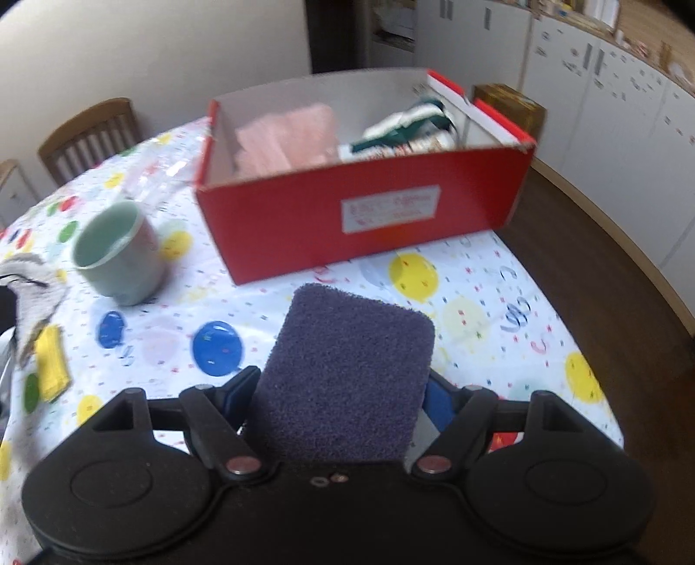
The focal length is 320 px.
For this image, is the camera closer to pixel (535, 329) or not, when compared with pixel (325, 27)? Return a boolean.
True
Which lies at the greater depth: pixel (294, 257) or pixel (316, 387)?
pixel (294, 257)
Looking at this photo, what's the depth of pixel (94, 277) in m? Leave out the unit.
0.216
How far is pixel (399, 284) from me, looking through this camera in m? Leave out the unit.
0.270
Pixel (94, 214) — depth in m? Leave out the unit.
0.373
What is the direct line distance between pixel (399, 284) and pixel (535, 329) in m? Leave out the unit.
0.125
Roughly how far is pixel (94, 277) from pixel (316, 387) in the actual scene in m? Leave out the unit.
0.230
